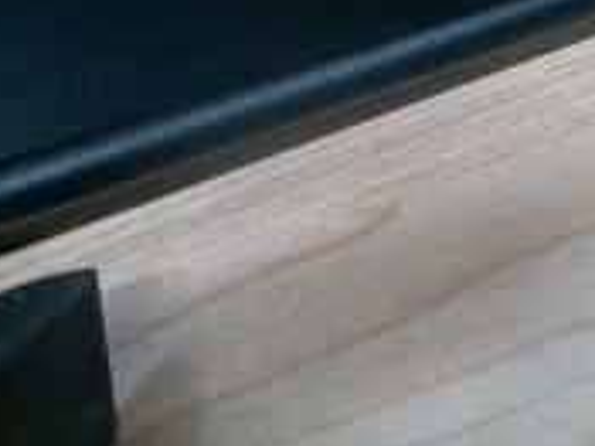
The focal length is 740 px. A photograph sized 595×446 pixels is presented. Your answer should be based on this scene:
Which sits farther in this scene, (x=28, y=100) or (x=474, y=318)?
(x=28, y=100)

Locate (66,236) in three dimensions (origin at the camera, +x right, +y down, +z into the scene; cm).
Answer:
(-5.7, 0.4, 18.9)

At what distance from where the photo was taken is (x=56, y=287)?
0.106 metres

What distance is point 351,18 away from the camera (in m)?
0.194

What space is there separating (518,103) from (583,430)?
88mm

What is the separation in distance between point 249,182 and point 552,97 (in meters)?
0.084

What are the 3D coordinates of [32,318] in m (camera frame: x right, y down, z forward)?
(-0.032, 0.012, 0.091)

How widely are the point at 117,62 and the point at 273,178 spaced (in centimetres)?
4.9

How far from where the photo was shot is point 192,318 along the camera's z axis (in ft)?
0.570

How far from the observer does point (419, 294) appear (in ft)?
0.560

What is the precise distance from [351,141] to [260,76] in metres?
0.029

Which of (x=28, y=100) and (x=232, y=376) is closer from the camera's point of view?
(x=232, y=376)

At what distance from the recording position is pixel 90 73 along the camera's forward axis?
0.193 metres

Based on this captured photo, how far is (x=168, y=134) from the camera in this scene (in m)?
0.179

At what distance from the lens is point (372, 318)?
0.169m

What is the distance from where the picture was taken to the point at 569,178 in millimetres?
182

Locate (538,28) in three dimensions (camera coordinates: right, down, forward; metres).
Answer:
(0.063, -0.050, 0.189)

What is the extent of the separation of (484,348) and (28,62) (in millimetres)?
134

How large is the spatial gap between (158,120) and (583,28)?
11.7cm

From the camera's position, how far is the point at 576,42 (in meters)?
0.203
